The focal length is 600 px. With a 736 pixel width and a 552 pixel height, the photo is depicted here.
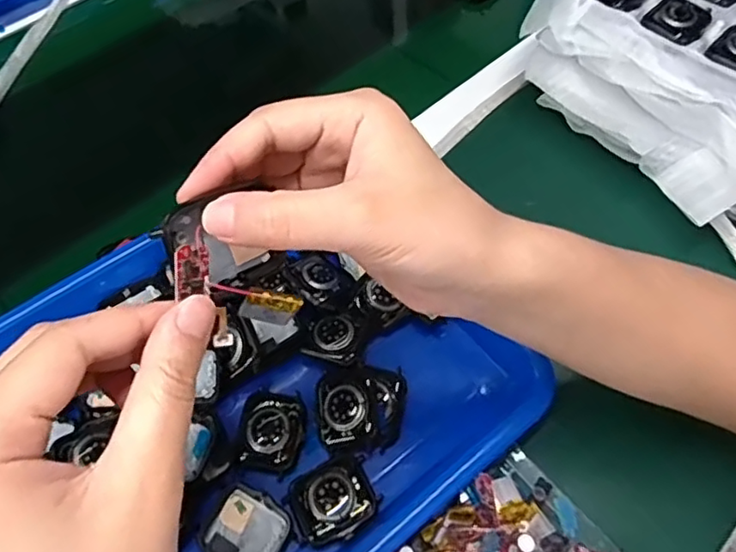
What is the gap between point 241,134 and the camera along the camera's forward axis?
0.208 meters

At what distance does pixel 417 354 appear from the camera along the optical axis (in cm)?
38.2

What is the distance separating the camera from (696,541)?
1.177 ft

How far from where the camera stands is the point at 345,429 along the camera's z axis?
35.1cm

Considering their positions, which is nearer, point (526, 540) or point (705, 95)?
point (526, 540)

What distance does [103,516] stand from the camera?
6.12 inches

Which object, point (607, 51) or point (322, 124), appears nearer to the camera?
point (322, 124)

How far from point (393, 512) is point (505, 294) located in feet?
0.534

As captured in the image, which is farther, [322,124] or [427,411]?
[427,411]

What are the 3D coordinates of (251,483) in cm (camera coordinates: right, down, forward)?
(-6.5, 11.1, 34.5)

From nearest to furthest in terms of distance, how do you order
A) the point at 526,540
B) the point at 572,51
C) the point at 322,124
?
the point at 322,124 → the point at 526,540 → the point at 572,51

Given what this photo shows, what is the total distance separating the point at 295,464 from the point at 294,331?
0.075 m

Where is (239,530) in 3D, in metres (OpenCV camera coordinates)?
(-0.069, 0.132, 0.336)

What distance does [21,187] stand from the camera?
1050 mm

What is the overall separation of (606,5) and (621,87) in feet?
0.206

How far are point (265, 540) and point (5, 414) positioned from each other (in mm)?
215

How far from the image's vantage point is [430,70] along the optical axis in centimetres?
108.1

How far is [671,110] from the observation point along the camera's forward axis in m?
0.426

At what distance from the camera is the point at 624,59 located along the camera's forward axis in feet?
1.397

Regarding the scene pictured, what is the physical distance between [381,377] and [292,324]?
0.063m

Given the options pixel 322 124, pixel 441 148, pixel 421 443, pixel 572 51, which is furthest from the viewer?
pixel 441 148

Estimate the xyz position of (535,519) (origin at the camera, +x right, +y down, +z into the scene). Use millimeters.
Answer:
(88, 126, 348)

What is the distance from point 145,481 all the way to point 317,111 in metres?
0.131
